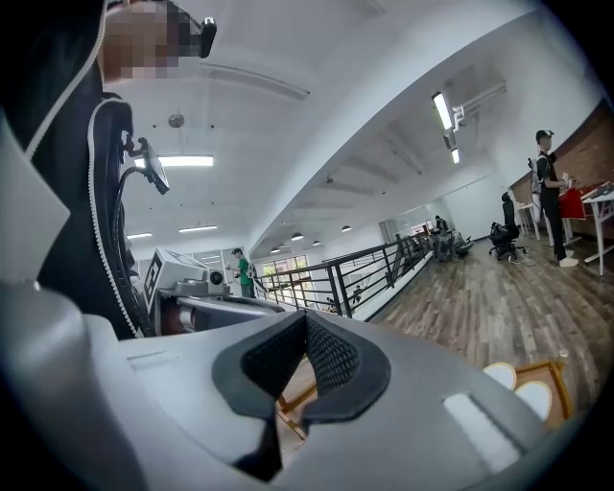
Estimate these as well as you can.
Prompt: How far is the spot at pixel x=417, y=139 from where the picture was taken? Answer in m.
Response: approximately 2.901 metres

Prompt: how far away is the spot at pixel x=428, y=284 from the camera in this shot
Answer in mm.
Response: approximately 2285 millimetres

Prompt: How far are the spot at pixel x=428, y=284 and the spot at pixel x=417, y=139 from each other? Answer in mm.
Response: approximately 3736 millimetres

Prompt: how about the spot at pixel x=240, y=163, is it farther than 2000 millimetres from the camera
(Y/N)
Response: Y

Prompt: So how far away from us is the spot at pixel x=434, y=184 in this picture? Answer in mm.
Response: approximately 4401 millimetres

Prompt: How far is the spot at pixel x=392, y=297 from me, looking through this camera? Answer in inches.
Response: approximately 90.5 inches

